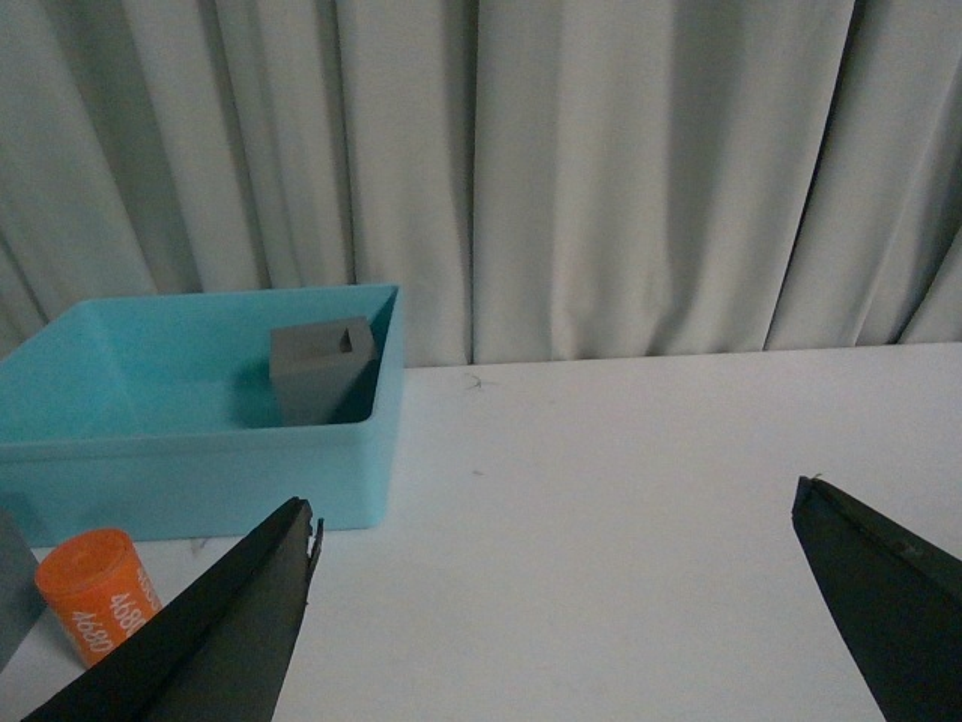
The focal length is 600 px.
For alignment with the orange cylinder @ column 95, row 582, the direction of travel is left.
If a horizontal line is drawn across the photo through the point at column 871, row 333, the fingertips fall below it.
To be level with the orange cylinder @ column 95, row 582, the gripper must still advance 14.1 cm.
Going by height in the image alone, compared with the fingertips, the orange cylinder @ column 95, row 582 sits lower.
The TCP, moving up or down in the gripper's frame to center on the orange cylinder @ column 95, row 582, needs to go 18.9 cm down.
